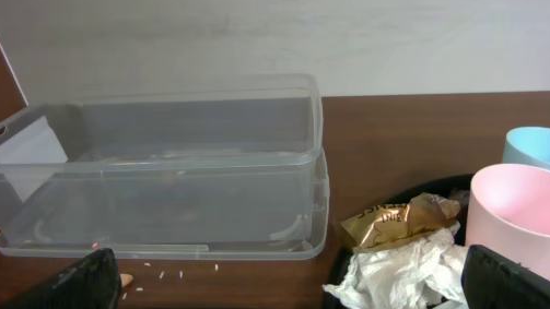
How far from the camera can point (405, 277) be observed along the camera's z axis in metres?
0.259

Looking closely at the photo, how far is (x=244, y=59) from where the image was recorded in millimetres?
600

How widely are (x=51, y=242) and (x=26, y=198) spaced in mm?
62

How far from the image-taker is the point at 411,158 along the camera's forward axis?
0.435 metres

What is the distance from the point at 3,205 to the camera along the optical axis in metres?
0.333

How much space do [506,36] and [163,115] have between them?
1.759 ft

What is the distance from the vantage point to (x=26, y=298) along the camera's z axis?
0.070 metres

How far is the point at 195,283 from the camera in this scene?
12.08 inches

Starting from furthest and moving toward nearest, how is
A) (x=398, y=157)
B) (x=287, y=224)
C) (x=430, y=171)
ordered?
(x=398, y=157) > (x=430, y=171) > (x=287, y=224)

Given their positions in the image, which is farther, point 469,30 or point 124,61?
point 124,61

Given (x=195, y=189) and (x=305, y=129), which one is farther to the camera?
(x=305, y=129)

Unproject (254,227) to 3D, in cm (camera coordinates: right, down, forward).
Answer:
(-1.9, 6.7, 33.2)

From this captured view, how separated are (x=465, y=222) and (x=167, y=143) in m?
0.374

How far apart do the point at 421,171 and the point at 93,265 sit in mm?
390

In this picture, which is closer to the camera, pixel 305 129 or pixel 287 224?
pixel 287 224

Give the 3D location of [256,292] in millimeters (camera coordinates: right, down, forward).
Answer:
(-15, 112, 295)

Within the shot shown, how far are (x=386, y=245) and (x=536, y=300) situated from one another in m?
0.221

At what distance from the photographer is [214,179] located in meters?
0.285

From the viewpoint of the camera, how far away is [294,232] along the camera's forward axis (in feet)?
1.099

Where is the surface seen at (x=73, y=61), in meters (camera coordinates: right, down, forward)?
(-0.352, -0.164, 0.633)

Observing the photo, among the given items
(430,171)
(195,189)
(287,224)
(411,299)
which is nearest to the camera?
(411,299)

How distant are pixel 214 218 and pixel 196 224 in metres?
0.020

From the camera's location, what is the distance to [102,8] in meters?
0.577
